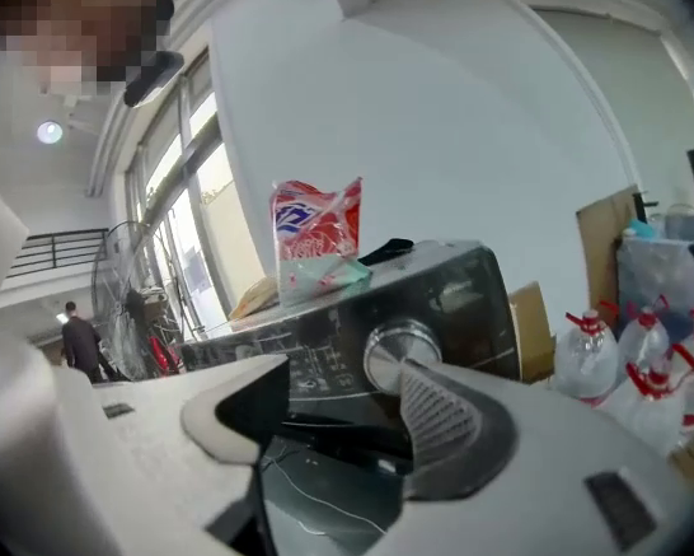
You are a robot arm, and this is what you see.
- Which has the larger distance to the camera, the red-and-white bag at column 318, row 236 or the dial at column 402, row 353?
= red-and-white bag
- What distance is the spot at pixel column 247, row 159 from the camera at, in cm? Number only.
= 103.4
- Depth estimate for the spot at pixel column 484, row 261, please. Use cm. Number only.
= 13.9
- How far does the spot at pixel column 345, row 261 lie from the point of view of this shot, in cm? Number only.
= 28.5
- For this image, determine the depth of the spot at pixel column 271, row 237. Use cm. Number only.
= 109.0
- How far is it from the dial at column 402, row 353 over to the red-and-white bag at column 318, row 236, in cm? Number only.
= 19.8
